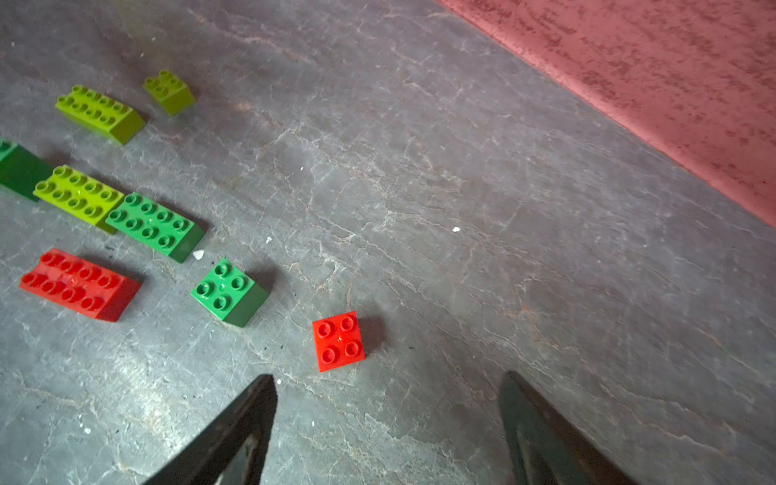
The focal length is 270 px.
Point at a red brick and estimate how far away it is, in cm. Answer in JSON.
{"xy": [339, 340], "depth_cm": 18.9}
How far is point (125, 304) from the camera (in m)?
0.22
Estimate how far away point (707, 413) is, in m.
0.23
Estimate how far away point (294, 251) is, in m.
0.25
